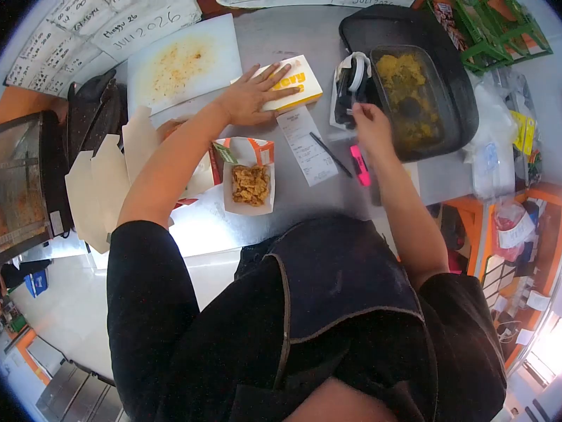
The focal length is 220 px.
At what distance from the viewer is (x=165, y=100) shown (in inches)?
17.65

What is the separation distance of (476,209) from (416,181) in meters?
0.412

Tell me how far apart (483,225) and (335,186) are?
0.618 m

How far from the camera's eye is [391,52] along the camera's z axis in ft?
1.291

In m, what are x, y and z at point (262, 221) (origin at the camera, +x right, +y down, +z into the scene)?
(-0.045, 0.025, 0.527)

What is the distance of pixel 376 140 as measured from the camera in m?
0.343

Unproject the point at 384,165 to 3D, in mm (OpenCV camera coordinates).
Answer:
(180, -81, 341)

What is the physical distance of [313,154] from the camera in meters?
0.496

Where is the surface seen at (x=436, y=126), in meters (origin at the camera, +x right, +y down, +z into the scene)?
(0.434, -0.242, 0.454)

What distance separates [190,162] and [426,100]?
23.63 inches

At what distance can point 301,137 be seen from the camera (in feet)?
1.602

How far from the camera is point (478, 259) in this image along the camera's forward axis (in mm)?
565

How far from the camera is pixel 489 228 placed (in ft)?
1.703

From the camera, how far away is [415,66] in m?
0.404

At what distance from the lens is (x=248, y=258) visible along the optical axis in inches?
19.87
